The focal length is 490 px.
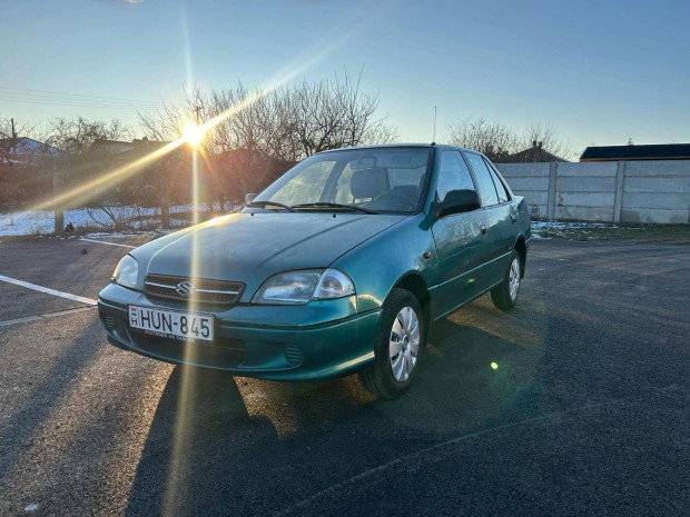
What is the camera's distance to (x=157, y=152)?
15461 mm

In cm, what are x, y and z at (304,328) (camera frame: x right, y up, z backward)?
(-20, -34, -238)

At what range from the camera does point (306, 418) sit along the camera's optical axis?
109 inches

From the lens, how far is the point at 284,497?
6.73ft

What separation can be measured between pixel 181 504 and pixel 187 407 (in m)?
0.95

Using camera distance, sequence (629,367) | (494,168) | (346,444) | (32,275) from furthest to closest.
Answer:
(32,275)
(494,168)
(629,367)
(346,444)

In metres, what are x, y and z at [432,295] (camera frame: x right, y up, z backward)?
(0.58, -0.24, -3.26)

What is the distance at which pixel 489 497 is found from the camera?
6.73ft

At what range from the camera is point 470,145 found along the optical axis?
1208 inches

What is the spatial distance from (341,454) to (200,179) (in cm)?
1656

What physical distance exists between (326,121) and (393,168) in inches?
622

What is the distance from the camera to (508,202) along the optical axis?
507 cm

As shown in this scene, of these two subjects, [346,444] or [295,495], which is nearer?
[295,495]

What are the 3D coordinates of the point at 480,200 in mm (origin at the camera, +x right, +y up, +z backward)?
(1131, 484, -4109)

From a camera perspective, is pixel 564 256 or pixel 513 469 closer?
pixel 513 469

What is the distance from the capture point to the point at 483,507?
1.99 meters

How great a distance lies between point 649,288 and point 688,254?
15.4ft

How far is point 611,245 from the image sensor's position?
11.8 metres

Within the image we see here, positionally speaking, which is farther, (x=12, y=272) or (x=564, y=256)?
(x=564, y=256)

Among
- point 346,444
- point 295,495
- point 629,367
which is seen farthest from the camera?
point 629,367

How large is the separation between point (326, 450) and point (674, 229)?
1604 centimetres

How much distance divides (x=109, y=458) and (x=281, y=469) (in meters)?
0.84

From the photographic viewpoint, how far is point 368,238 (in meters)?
2.83
